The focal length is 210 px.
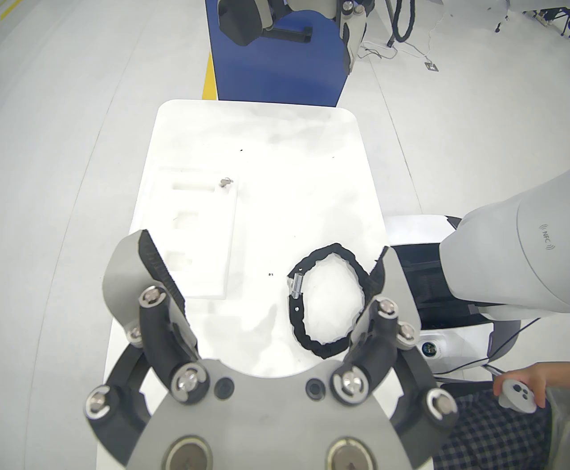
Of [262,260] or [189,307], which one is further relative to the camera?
[262,260]

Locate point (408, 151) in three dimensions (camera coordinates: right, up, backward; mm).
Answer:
(968, 625, -1483)

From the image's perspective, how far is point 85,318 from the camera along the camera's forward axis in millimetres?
915

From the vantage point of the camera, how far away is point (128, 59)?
5.104 feet

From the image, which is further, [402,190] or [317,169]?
[402,190]

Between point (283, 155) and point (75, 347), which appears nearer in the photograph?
point (283, 155)

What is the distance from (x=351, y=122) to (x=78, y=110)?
1782 millimetres

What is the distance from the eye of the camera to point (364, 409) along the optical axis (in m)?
0.051

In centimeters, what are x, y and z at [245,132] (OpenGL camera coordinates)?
(-7.8, 30.0, -59.8)

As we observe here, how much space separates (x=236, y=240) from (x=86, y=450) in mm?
1109

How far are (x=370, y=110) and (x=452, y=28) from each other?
7.644 feet

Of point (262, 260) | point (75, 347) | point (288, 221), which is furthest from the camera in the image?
point (75, 347)

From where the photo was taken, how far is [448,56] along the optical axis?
80.36 inches

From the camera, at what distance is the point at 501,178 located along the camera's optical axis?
149.5 cm

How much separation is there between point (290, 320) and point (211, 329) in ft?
0.498

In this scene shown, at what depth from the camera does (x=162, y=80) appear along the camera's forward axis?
149.6 cm

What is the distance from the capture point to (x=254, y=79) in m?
0.634

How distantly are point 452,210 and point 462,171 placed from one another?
393mm

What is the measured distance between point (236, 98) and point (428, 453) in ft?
2.780

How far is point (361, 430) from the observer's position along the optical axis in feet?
0.155

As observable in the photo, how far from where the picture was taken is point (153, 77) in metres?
1.500

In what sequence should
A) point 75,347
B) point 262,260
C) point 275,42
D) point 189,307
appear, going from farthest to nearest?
1. point 75,347
2. point 275,42
3. point 262,260
4. point 189,307

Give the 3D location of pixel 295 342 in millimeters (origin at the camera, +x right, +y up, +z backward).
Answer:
(43, -200, -407)
